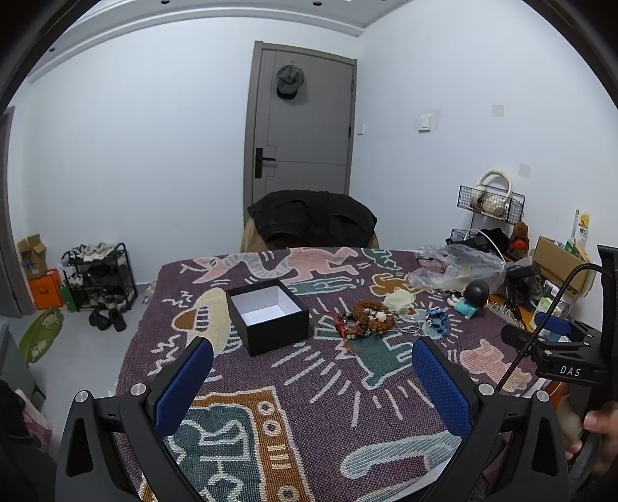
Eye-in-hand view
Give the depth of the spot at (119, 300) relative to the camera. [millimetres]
1390 millimetres

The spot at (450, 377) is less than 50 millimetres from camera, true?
no

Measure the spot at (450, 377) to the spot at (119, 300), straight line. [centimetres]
203.5 centimetres

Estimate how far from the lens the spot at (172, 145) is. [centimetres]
135.3 centimetres

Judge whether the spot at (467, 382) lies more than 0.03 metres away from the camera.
yes

